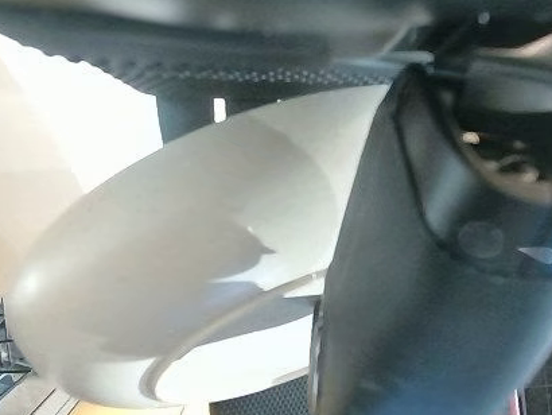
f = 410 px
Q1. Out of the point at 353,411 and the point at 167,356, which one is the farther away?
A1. the point at 167,356

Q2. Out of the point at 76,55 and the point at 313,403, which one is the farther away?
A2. the point at 313,403

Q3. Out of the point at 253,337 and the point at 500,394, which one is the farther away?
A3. the point at 253,337

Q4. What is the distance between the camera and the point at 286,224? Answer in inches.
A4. approximately 3.6 inches

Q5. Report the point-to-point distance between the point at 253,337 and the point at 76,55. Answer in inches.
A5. approximately 3.5 inches

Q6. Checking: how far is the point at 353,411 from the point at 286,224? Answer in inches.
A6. approximately 1.6 inches

